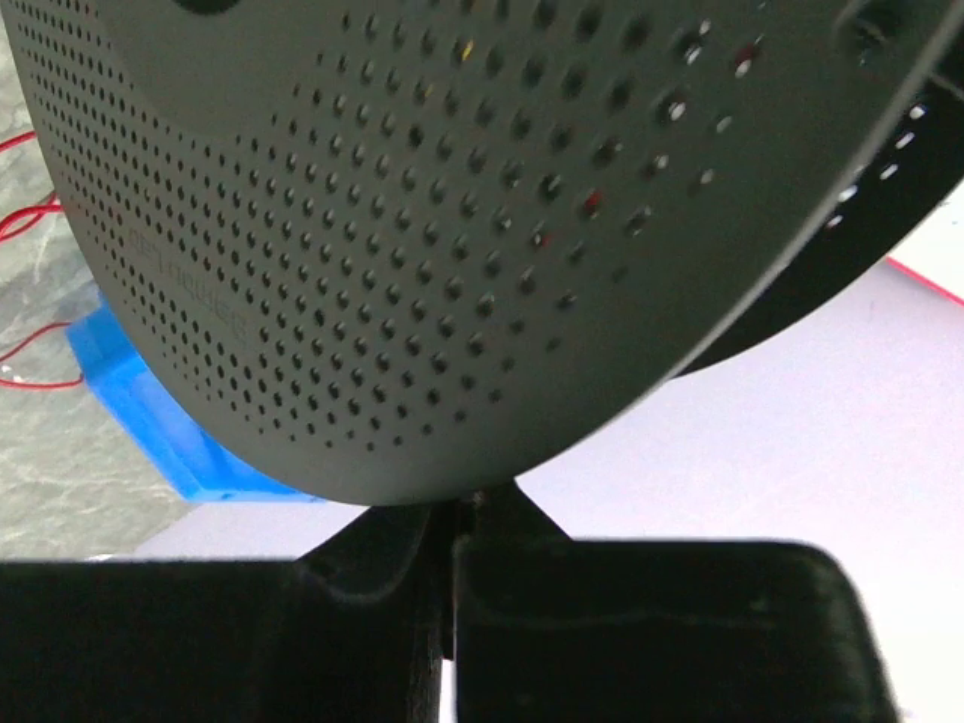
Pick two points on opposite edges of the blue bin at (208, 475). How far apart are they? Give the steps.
Actual span ≈ 12.7 cm
Opposite edges: (66, 331), (253, 500)
Span in the image = sqrt((253 - 66)^2 + (500 - 331)^2) = 252 px
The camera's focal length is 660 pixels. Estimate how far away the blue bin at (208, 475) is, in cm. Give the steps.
Depth = focal length * actual span / span in the image = 660 * 12.7 / 252 = 33.3 cm
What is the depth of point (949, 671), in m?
0.59
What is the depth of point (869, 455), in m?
0.63
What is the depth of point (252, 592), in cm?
3.3
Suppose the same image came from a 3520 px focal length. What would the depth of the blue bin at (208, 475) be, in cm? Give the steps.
Depth = focal length * actual span / span in the image = 3520 * 12.7 / 252 = 177.4 cm
